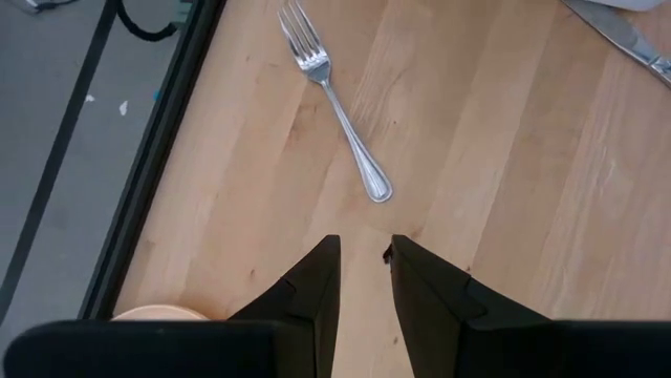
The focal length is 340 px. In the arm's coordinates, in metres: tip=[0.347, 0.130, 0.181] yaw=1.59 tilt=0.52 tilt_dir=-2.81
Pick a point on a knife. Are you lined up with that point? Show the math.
Knife: at (600, 16)
Where the gripper would land: (388, 244)
Offset right in the image ≈ 0.176 m
Offset up in the image ≈ 0.183 m
Image right, in the arm's axes = (cos(yaw), sin(yaw)) = (cos(1.59), sin(1.59)) = (-0.019, 1.000)
Image up, in the arm's axes = (-sin(yaw), cos(yaw)) = (-1.000, -0.019)
Move = offset right × image right + offset up × image up = 0.176 × (-0.019, 1.000) + 0.183 × (-1.000, -0.019) = (-0.186, 0.173) m
Goal = tip + move = (0.347, 0.130) + (-0.186, 0.173) = (0.161, 0.303) m
Length of the move = √((-0.186)² + 0.173²) = 0.254 m
Lined up (within 0.02 m)? 0.254 ≥ 0.02, so no
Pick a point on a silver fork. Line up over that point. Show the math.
Silver fork: at (310, 56)
Where the gripper would land: (388, 244)
Offset right in the image ≈ -0.067 m
Offset up in the image ≈ 0.172 m
Image right, in the arm's axes = (cos(yaw), sin(yaw)) = (cos(1.59), sin(1.59)) = (-0.019, 1.000)
Image up, in the arm's axes = (-sin(yaw), cos(yaw)) = (-1.000, -0.019)
Move = offset right × image right + offset up × image up = -0.067 × (-0.019, 1.000) + 0.172 × (-1.000, -0.019) = (-0.171, -0.070) m
Goal = tip + move = (0.347, 0.130) + (-0.171, -0.070) = (0.176, 0.060) m
Length of the move = √((-0.171)² + (-0.070)²) = 0.185 m
Lined up already (within 0.02 m)? 0.185 ≥ 0.02, so no
